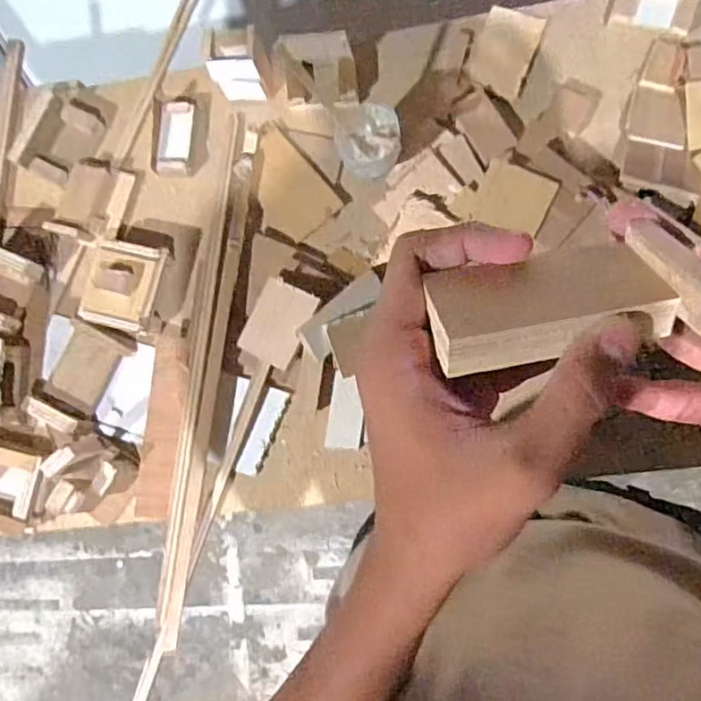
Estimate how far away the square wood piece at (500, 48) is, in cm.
68.3
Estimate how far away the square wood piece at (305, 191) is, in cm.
70.3
